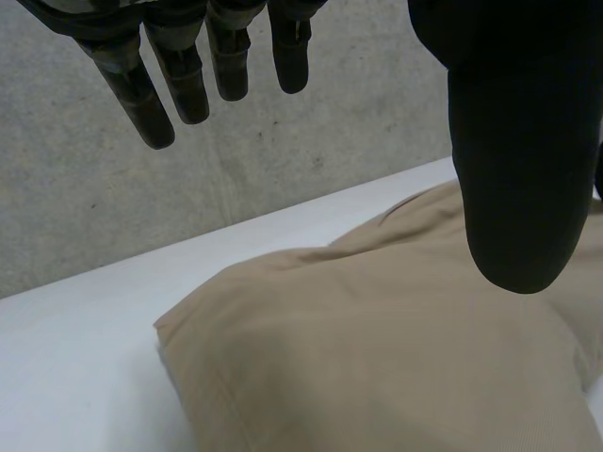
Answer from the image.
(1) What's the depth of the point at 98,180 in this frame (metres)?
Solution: 0.589
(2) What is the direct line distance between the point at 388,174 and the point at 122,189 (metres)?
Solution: 0.566
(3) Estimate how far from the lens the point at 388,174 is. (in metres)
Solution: 0.867
